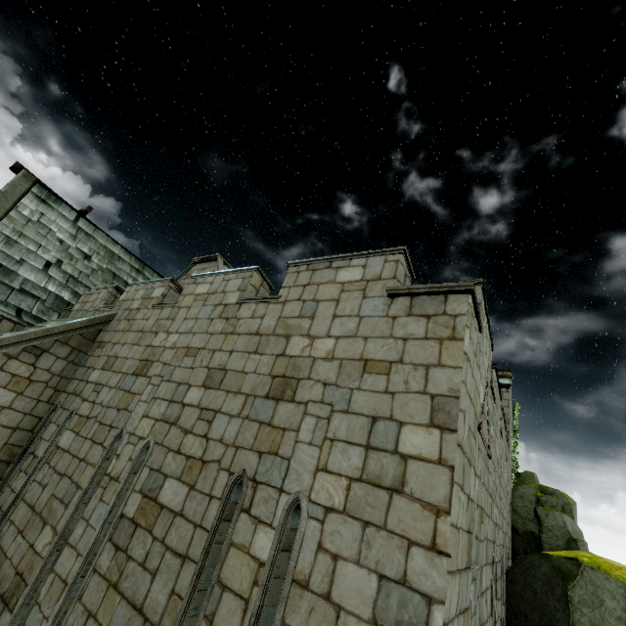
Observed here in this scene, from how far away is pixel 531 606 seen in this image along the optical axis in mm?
8781

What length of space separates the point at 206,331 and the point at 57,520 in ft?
13.4

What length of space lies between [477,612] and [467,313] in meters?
4.03

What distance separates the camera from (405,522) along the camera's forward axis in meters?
3.05

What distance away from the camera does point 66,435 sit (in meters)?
6.84

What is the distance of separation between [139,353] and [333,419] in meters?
5.38

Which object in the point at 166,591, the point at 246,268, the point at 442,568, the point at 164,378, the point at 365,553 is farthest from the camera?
the point at 246,268

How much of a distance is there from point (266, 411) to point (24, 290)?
1127 centimetres

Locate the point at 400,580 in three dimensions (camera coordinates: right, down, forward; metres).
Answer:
(0.80, 2.43, 2.85)

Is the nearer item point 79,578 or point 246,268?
point 79,578

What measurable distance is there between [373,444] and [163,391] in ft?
14.1

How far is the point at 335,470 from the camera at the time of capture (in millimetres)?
3643

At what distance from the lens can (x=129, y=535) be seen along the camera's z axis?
4559 millimetres

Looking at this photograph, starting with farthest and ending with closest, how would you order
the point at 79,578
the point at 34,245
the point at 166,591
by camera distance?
the point at 34,245, the point at 79,578, the point at 166,591

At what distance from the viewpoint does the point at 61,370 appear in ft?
26.7

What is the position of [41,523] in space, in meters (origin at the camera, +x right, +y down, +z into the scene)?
(-4.89, 3.80, 5.64)

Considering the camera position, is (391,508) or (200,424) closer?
(391,508)

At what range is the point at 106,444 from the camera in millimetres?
5977

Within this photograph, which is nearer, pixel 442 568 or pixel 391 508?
pixel 442 568

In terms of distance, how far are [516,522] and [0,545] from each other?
1736 centimetres

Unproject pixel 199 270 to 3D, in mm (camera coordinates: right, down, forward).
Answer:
(-7162, -2674, 19672)

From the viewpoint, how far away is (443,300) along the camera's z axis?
4.18 metres

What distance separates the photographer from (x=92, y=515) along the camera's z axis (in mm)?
5141
